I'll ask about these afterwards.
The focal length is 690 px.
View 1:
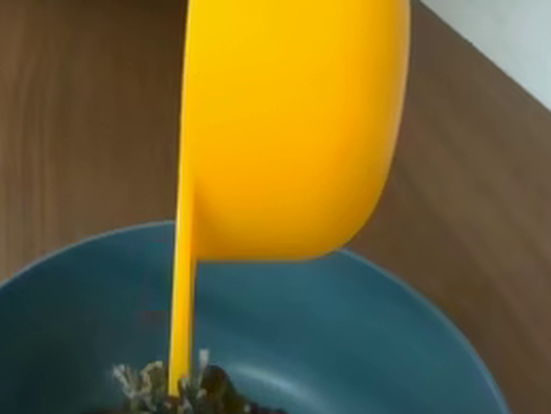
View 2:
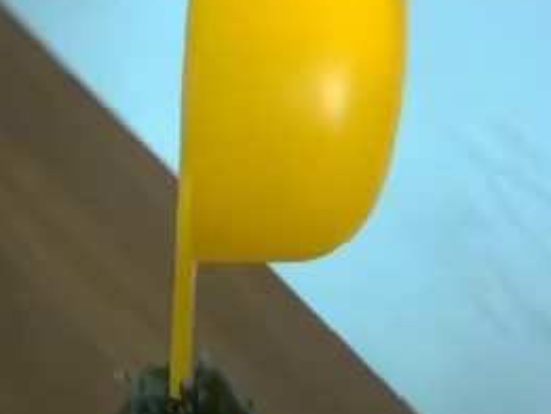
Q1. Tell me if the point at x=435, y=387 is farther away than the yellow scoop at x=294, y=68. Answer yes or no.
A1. yes

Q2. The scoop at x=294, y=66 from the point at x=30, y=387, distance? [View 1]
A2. 0.187 m

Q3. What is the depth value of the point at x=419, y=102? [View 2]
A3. 0.406 m

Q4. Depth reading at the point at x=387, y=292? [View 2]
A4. 0.496 m

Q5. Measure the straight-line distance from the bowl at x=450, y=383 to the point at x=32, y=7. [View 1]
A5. 0.614 m

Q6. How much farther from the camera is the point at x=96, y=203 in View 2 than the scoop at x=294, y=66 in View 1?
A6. 0.362 m

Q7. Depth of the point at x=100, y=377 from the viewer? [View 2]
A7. 0.402 m

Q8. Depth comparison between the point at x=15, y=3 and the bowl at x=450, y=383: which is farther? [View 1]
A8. the point at x=15, y=3

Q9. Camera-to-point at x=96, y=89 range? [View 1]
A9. 0.550 m

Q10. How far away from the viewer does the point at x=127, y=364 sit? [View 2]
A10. 0.418 m

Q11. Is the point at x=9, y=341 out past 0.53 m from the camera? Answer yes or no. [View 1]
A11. no

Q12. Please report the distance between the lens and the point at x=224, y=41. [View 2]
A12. 0.094 m

